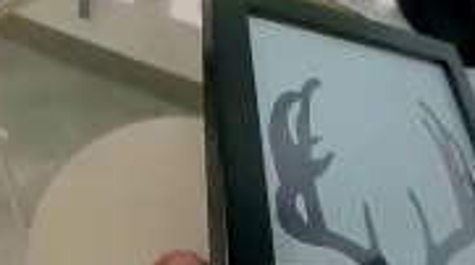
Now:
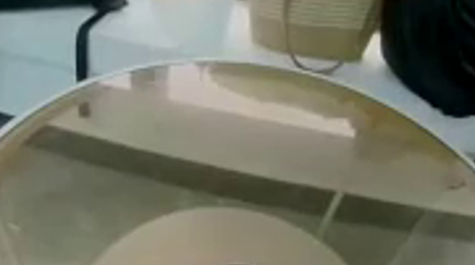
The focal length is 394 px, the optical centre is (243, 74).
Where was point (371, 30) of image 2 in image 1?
out of view
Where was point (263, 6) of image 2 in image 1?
out of view
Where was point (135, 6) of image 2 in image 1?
out of view
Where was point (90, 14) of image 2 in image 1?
out of view
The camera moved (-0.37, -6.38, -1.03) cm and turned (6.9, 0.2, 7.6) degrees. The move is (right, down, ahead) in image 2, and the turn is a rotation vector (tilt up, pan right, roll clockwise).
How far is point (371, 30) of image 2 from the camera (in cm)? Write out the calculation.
Same point in image 1: out of view, so can't triangulate
Depth by eye ≈ 73.1 cm
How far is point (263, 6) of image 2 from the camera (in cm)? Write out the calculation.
Same point in image 1: out of view, so can't triangulate
Depth by eye ≈ 72.0 cm
